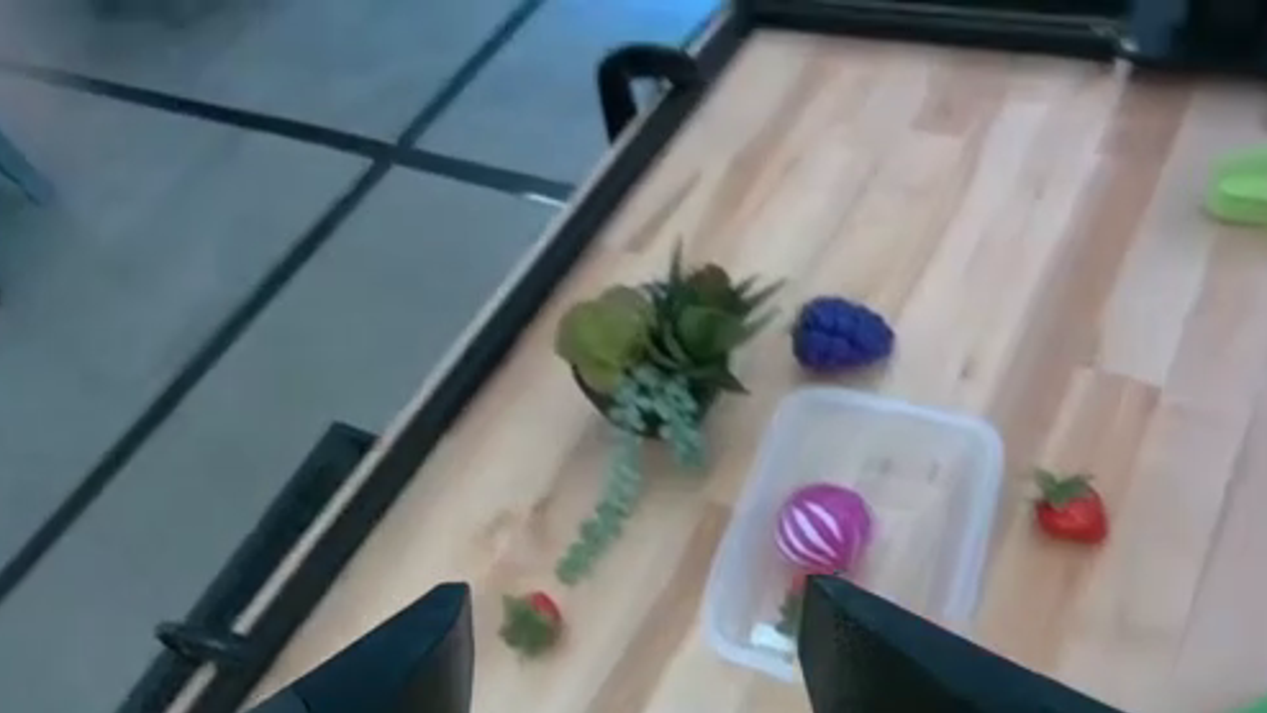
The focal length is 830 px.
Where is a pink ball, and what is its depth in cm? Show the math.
Position in the image: (822, 534)
Edge pixels: (778, 528), (870, 528)
Size in pixels = 870 − 778 = 92 px
True size ≈ 4.8 cm
Distance = focal length × true size ÷ size in pixels = 830 × 4.8 ÷ 92 = 43.3 cm
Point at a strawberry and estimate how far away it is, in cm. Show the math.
Position in the image: (1068, 503)
Edge pixels: (1069, 539), (1074, 475)
Size in pixels = √((1074 − 1069)² + (539 − 475)²) = 64 px
True size ≈ 3.4 cm
Distance = focal length × true size ÷ size in pixels = 830 × 3.4 ÷ 64 = 44.1 cm
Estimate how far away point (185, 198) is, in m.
2.393
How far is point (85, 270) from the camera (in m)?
2.323
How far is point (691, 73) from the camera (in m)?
0.721
